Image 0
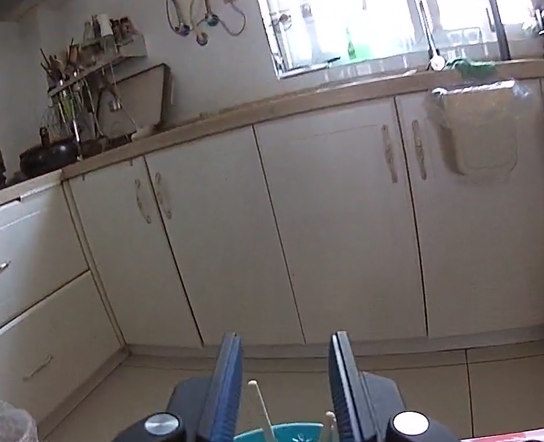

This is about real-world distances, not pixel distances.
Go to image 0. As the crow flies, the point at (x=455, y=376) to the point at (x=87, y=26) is 2.03 m.
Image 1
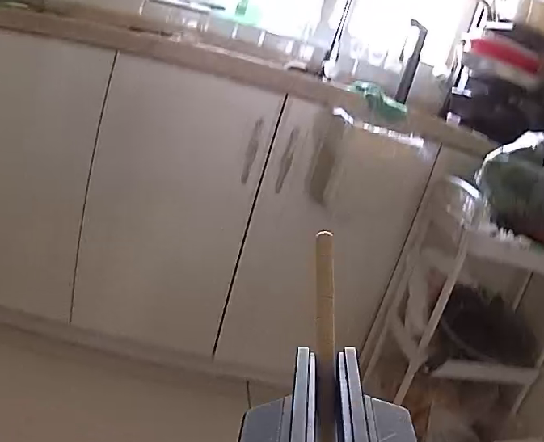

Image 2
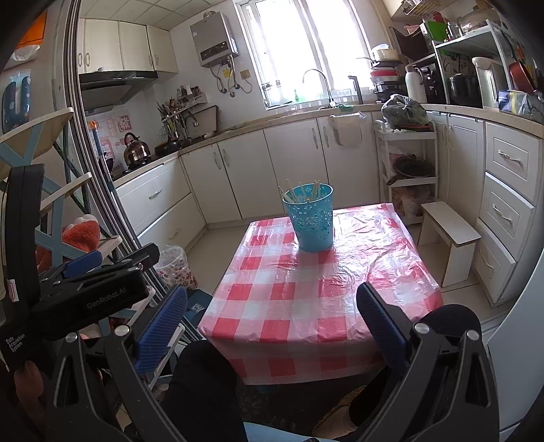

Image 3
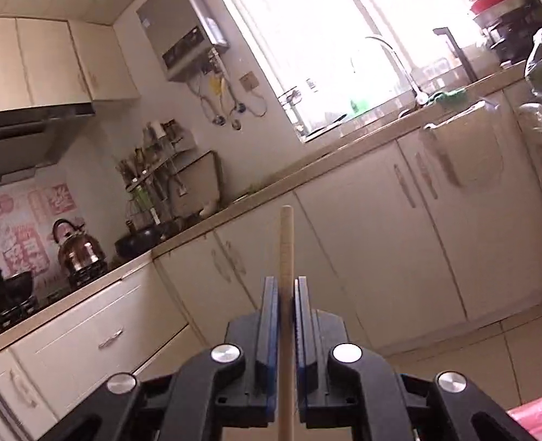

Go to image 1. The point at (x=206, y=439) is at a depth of 1.04 m.
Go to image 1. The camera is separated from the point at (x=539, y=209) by 0.86 m.
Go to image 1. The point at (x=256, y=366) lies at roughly 1.23 m from the camera.
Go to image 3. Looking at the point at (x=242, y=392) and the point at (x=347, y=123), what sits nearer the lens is the point at (x=242, y=392).
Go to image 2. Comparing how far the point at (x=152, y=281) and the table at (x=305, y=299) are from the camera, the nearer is the table at (x=305, y=299).
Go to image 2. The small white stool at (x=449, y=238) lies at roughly 0.66 m from the camera.
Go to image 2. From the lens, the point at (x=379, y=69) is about 1.07 m away.
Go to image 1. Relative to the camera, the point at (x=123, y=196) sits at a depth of 1.06 m.
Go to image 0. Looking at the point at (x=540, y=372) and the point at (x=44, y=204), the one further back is the point at (x=44, y=204).
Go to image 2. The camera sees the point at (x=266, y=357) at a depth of 0.38 m.
